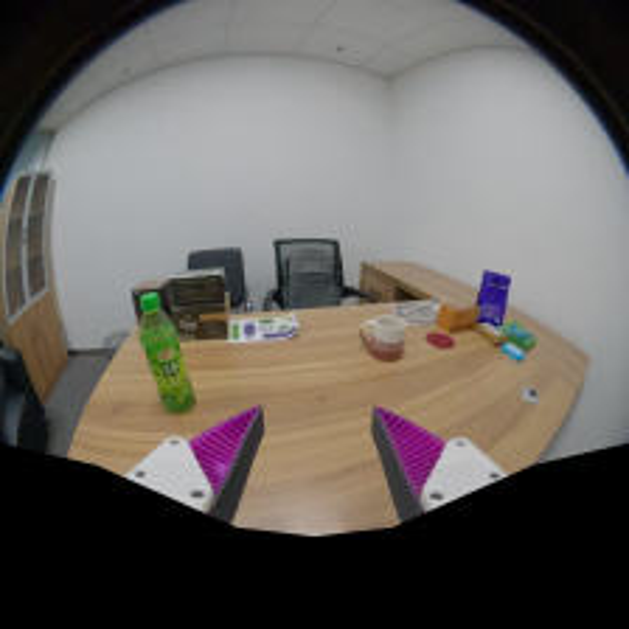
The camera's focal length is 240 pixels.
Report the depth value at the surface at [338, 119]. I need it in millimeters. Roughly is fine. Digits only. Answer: 1474
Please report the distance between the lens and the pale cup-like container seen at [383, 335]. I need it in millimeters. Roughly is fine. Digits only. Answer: 513
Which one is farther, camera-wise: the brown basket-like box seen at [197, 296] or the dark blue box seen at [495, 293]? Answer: dark blue box
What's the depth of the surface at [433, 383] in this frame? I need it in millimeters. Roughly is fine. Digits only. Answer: 452
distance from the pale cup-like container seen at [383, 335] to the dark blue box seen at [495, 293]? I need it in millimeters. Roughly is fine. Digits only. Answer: 503
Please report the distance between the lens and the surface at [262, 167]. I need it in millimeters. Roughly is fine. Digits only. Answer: 1492
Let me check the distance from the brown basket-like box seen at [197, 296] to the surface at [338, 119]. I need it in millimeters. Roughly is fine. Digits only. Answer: 1819
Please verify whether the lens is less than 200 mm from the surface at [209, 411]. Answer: No
